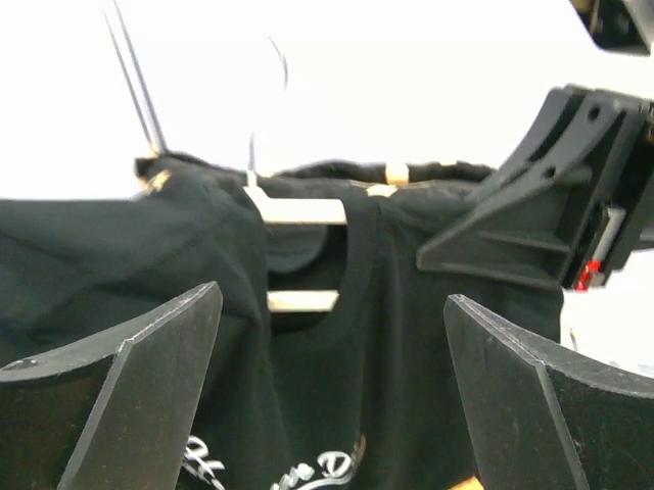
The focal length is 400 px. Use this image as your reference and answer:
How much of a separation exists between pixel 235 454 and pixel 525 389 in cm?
18.4

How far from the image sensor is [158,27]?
0.628 m

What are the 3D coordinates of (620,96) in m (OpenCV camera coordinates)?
(0.137, -0.073, 0.188)

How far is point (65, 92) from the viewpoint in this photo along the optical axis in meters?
0.583

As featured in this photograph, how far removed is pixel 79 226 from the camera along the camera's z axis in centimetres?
18.7

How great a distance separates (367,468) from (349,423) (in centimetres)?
4.5

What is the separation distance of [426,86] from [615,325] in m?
0.533

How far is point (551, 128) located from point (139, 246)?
0.218 metres

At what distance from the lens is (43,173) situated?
0.565 m

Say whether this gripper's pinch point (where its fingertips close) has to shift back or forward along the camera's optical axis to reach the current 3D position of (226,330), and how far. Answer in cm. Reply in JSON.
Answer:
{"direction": "forward", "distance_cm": 4.9}

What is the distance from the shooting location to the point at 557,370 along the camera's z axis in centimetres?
7.7

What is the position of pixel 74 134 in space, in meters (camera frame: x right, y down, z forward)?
(-0.396, -0.175, 0.602)

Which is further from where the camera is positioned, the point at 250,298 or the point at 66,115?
the point at 66,115

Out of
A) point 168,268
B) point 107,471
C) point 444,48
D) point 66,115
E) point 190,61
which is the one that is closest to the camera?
point 107,471

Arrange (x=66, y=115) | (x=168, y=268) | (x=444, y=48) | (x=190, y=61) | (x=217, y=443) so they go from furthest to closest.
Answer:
(x=190, y=61), (x=66, y=115), (x=444, y=48), (x=217, y=443), (x=168, y=268)

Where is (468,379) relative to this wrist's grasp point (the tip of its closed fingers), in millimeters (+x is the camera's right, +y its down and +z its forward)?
(42, 21, -28)

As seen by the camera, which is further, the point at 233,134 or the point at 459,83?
the point at 233,134

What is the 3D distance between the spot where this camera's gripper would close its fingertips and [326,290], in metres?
0.082

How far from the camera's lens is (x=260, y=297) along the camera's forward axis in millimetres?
202

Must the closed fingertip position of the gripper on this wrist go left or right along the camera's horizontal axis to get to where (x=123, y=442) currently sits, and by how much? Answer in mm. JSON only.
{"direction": "left", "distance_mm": 43}

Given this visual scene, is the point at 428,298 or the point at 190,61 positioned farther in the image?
the point at 190,61

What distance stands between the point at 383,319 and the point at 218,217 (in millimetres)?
111

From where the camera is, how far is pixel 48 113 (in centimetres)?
56.2

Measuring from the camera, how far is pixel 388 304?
0.754 ft

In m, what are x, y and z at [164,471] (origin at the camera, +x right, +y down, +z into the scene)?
(-0.044, 0.058, 0.103)

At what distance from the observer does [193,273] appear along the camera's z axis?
0.613ft

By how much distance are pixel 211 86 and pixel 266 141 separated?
12.6cm
